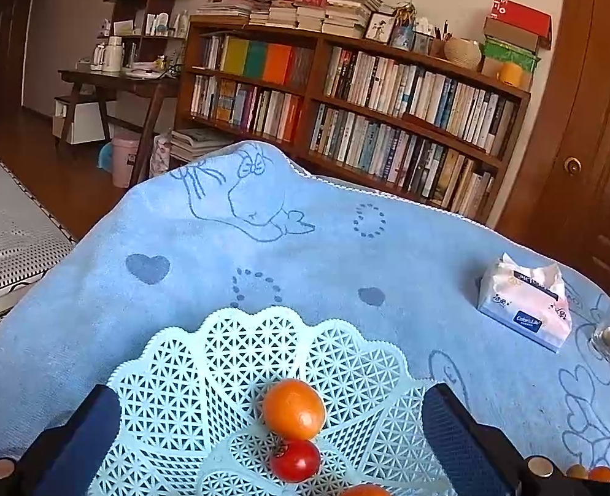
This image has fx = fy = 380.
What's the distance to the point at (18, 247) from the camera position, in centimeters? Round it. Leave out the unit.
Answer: 83
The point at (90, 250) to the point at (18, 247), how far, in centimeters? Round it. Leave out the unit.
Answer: 85
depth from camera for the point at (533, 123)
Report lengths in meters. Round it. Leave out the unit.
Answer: 1.23
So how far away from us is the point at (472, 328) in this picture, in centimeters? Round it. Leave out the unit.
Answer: 38
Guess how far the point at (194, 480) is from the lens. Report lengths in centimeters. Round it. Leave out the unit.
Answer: 18
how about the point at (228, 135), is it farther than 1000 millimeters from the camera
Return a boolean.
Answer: True
